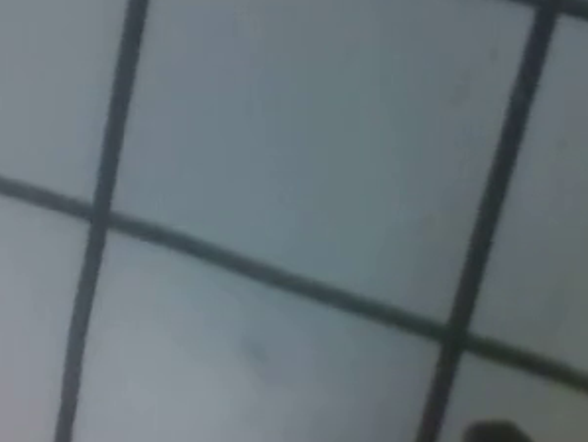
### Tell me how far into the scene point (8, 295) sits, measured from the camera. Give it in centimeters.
20 centimeters

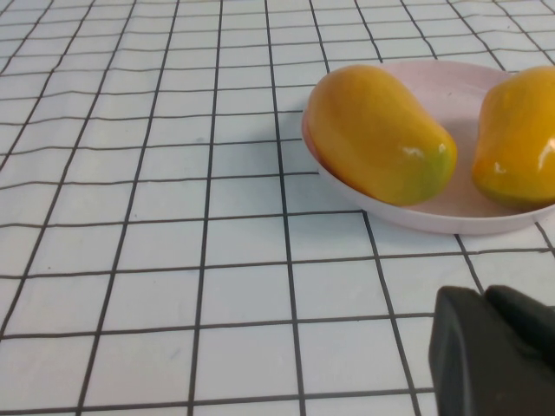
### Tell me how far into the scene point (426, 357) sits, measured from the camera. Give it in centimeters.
24 centimeters

